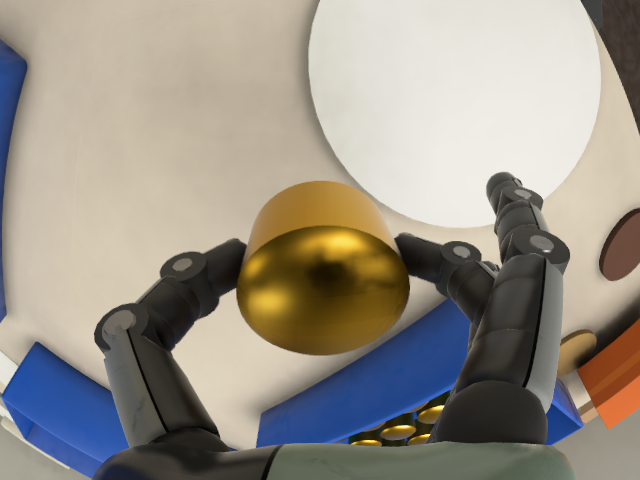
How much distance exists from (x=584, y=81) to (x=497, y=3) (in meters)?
0.105

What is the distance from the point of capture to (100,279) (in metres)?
0.325

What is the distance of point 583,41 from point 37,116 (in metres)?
0.513

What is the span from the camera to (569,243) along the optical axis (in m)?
0.282

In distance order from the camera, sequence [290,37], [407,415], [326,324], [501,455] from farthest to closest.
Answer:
[407,415] → [290,37] → [326,324] → [501,455]

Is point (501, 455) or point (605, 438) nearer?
point (501, 455)

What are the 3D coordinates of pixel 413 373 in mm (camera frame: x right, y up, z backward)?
(95, -135, -291)

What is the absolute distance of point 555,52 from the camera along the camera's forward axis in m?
0.169

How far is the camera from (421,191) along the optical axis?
24.1 centimetres

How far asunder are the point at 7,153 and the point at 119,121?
18.6cm

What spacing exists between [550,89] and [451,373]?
26.1 centimetres

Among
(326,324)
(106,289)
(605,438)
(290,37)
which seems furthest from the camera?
(605,438)

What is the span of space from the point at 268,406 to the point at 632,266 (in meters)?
0.600

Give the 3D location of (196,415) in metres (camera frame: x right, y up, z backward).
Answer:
(-0.029, -0.041, -0.062)

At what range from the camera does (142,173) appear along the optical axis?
252mm

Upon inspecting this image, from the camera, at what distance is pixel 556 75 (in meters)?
0.179

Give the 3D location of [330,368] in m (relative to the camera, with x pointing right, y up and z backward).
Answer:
(0.014, -0.170, -0.394)

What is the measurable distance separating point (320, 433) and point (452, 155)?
1.106ft

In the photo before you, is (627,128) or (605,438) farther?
(605,438)

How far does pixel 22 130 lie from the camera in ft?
0.720

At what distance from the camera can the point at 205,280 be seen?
110 mm

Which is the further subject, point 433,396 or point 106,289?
point 106,289

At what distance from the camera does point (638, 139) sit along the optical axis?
0.208 m
